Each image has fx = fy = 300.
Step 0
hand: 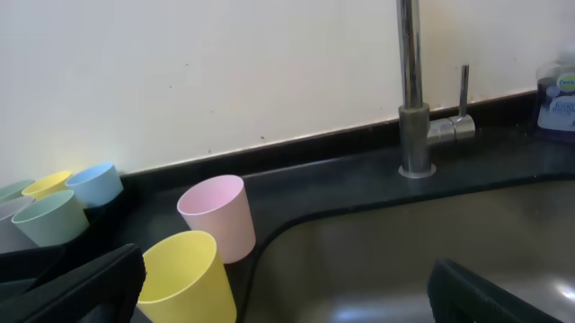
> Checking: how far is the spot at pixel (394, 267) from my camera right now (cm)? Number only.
39.9
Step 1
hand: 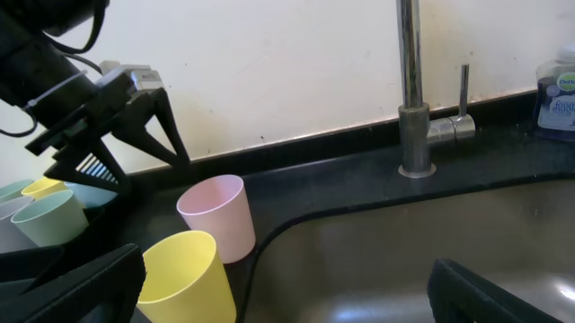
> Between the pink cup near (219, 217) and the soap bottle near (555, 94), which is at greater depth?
soap bottle
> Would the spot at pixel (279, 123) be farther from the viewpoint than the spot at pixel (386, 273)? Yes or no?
Yes
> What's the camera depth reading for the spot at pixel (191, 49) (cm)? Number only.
44.3
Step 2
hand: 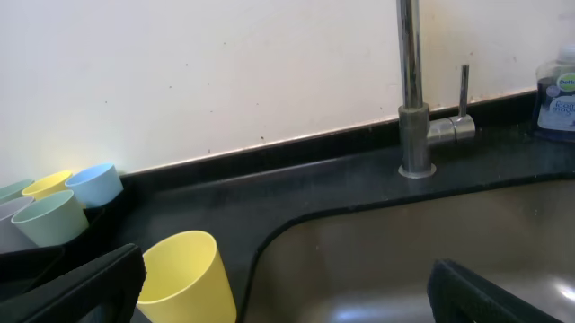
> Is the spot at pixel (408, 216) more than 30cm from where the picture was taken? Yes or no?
Yes
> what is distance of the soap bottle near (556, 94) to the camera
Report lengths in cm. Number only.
37.4
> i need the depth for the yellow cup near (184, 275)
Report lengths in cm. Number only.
26.9
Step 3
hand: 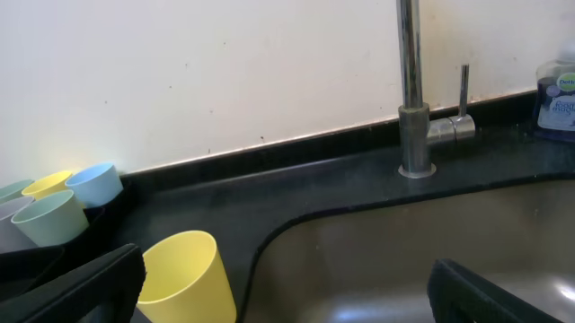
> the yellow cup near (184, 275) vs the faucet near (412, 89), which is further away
faucet
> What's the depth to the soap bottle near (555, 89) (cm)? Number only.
37.3
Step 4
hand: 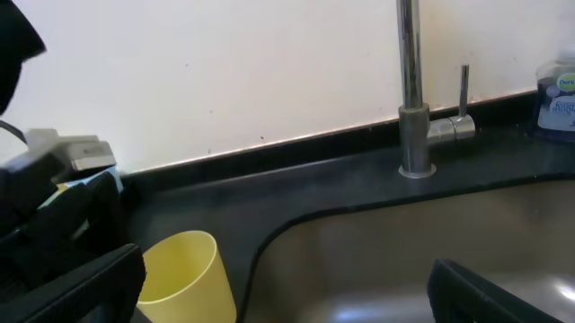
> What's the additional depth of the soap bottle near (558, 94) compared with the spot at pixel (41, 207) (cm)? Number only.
20.4
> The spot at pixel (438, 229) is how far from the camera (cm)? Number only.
37.0
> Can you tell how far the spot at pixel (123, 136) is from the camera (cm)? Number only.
51.1
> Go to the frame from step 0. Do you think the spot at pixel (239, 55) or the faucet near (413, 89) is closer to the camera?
faucet near (413, 89)
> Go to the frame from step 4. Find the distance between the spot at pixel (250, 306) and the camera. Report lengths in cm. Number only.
28.6
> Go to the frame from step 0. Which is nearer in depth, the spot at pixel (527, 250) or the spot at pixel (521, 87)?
spot at pixel (527, 250)
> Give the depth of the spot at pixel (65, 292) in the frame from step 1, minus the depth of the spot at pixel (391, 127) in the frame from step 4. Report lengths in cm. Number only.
-39.3
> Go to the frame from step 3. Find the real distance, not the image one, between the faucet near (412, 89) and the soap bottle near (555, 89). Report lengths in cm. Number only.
19.4
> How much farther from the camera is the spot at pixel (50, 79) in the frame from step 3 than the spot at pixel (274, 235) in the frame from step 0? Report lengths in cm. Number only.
11.7
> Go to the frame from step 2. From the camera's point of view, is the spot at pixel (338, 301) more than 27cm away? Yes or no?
Yes
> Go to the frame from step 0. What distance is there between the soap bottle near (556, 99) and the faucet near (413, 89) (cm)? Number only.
19.6
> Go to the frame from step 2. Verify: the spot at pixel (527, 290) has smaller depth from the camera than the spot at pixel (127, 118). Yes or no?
Yes
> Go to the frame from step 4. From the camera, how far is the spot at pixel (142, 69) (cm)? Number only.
45.9
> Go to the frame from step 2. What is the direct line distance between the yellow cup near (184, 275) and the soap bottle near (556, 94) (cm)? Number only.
49.0
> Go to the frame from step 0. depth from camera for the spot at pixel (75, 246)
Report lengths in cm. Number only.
38.3
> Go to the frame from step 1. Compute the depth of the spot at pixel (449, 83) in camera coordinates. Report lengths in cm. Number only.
45.0
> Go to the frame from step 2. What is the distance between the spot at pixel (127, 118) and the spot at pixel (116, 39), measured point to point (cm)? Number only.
12.4
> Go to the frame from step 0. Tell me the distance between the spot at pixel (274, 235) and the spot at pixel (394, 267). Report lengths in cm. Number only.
17.6
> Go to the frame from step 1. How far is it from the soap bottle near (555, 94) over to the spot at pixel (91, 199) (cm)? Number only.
67.5
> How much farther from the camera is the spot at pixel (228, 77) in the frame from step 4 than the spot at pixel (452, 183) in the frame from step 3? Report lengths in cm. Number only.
9.5
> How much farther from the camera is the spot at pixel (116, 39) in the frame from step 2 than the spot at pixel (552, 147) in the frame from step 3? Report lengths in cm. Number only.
6.3
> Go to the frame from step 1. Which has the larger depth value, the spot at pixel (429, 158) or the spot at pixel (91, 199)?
spot at pixel (91, 199)
